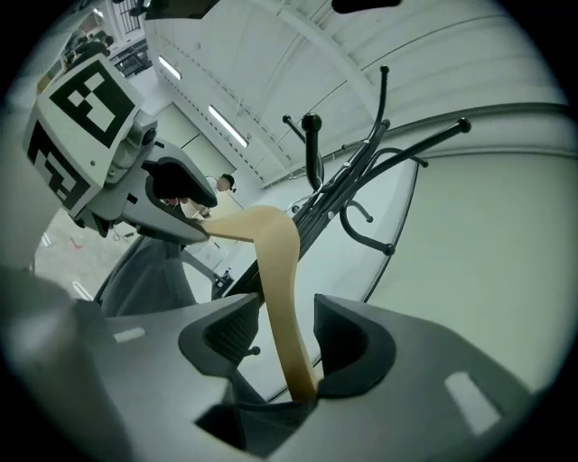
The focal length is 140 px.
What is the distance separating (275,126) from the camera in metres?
2.040

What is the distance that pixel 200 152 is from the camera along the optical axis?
329.7cm

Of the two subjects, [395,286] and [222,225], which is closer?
[222,225]

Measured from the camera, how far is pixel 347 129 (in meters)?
1.354

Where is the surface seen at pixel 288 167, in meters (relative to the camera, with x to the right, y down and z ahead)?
(0.002, -1.199, 2.581)

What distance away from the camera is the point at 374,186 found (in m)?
0.830

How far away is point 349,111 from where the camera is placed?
1158 mm

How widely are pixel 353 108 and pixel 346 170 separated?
1.593 metres

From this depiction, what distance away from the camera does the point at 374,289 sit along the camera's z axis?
0.503m

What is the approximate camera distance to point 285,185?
8.551 feet

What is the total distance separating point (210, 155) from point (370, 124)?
4.127 meters

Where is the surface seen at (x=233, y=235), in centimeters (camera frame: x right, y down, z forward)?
(-6.0, 0.8, 14.3)

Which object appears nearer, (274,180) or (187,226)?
(187,226)

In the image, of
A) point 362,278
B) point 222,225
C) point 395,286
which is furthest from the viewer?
point 362,278

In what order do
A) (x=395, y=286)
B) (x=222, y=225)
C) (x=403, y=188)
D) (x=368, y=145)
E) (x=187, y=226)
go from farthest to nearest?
(x=403, y=188) > (x=395, y=286) > (x=368, y=145) > (x=222, y=225) > (x=187, y=226)

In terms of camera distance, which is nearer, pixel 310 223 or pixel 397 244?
pixel 310 223

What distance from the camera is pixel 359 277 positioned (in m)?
0.548

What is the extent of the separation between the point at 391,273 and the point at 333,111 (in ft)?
5.713

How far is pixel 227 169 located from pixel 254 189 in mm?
1046

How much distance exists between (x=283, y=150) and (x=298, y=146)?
1.425 feet

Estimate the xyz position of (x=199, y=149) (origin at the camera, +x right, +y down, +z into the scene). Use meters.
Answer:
(-2.623, -2.305, 3.269)

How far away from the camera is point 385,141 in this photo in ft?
3.310
